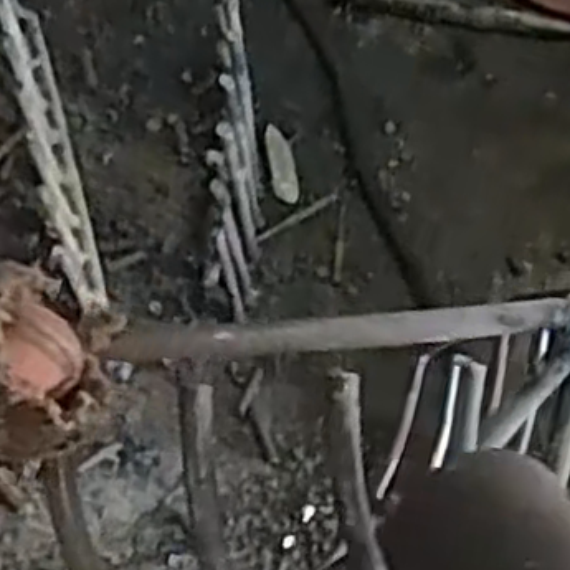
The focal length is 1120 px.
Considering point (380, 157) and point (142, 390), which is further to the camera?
point (380, 157)

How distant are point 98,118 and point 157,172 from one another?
42 mm

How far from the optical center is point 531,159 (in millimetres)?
555

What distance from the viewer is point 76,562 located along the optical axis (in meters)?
0.186

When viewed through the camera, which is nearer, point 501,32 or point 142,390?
point 142,390

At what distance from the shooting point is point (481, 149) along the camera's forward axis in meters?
0.557

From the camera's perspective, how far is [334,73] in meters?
0.571

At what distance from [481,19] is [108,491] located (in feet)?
1.008

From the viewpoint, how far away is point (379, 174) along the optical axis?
0.544 meters

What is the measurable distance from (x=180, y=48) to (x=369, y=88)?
3.81 inches

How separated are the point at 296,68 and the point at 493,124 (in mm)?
102

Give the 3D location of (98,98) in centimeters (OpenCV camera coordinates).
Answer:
(-9.0, -9.0, 56.1)

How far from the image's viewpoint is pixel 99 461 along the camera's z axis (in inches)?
18.13

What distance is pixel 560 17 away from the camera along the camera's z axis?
0.594 meters

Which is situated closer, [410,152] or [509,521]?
[509,521]

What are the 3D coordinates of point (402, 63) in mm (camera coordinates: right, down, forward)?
(60, -111, 578)

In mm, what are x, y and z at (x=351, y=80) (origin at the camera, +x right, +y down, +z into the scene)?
(33, -101, 570)

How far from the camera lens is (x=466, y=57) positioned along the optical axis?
0.582 metres

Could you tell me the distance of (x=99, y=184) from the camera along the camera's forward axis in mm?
538

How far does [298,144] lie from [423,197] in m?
0.066

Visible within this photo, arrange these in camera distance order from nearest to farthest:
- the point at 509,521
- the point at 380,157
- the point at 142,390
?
1. the point at 509,521
2. the point at 142,390
3. the point at 380,157

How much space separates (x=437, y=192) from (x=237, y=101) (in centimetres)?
13.2

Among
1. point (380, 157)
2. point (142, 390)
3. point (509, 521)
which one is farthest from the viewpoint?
point (380, 157)
